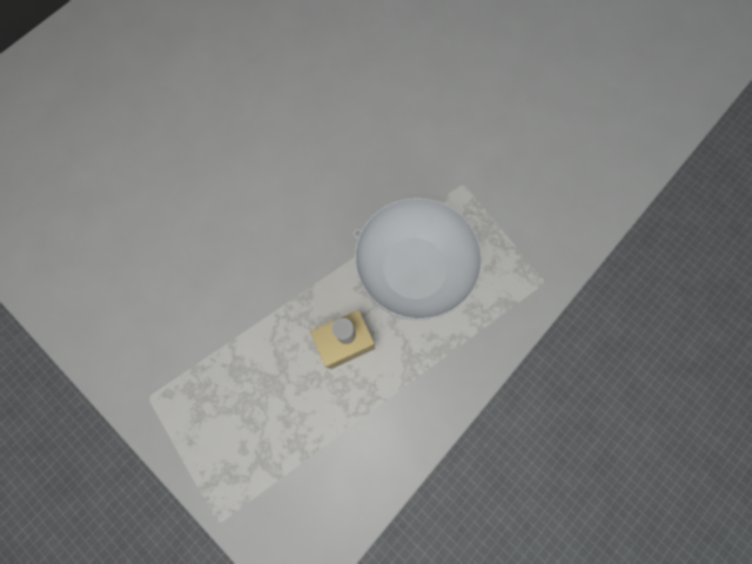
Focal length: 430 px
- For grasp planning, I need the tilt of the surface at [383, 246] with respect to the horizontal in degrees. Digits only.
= 32
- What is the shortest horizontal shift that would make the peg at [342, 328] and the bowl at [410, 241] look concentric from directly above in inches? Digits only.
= 6.3
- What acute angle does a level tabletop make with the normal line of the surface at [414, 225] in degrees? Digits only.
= 53
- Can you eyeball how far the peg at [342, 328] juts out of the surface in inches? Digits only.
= 2.4
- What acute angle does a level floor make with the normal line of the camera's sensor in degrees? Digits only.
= 76
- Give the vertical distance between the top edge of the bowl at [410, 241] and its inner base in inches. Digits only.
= 2.4
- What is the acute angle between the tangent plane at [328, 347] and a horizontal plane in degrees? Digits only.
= 0
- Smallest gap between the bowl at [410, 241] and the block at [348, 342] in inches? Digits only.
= 1.0
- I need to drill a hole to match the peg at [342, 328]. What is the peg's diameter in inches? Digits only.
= 1.1
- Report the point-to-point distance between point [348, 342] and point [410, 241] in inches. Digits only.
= 8.7
